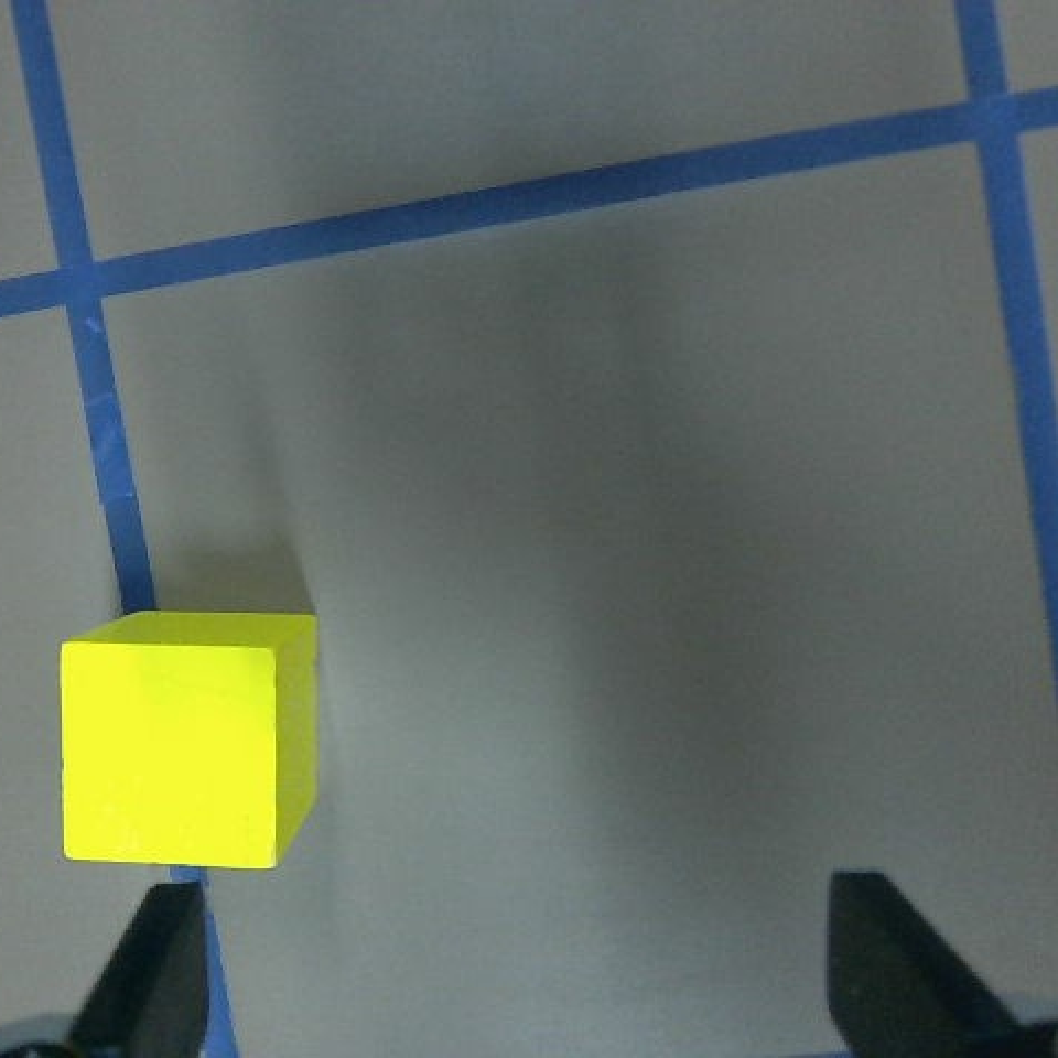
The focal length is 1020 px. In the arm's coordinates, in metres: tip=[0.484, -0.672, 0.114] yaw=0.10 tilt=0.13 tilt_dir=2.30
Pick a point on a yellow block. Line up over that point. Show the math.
Yellow block: at (188, 741)
Going straight down, the gripper lands at: (513, 743)
Error right in the picture ≈ -0.071 m
Error up in the picture ≈ 0.012 m
Picture right, in the arm's axes = (cos(yaw), sin(yaw)) = (cos(0.10), sin(0.10)) = (0.995, 0.100)
Picture up, in the arm's axes = (-sin(yaw), cos(yaw)) = (-0.100, 0.995)
Move = error right * picture right + error up * picture up = -0.071 * (0.995, 0.100) + 0.012 * (-0.100, 0.995) = (-0.072, 0.005) m
New position = tip + move = (0.484, -0.672) + (-0.072, 0.005) = (0.412, -0.667) m
Length of the move = sqrt((-0.072)^2 + 0.005^2) = 0.072 m
Lined up to begin with (within 0.02 m)? 0.072 >= 0.02, so no
